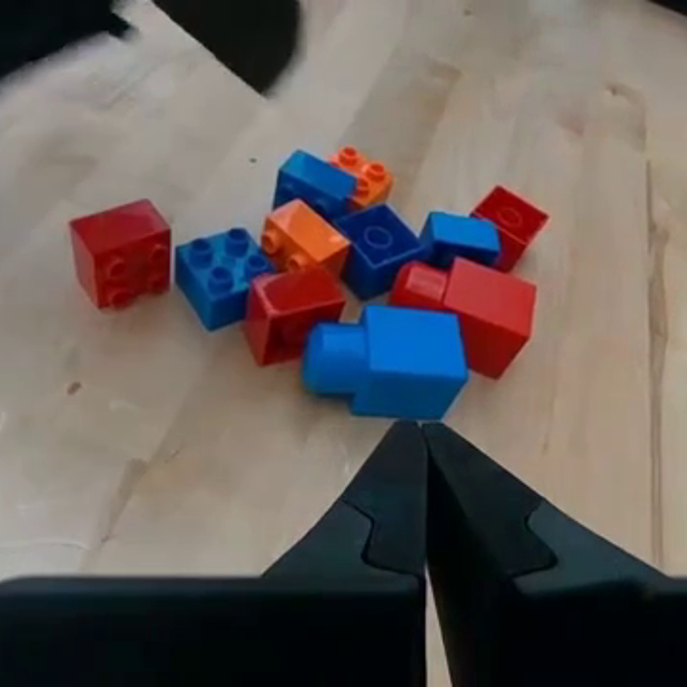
Going left to right through the image, is the small blue cube at <312, 182> the first of the small blue cube at <312, 182> and the red block at <121, 237> you would count?
Answer:
no
If the image's left-right axis were kept as is, which side of the red block at <121, 237> would the small blue cube at <312, 182> be on: left or right?
Answer:
right
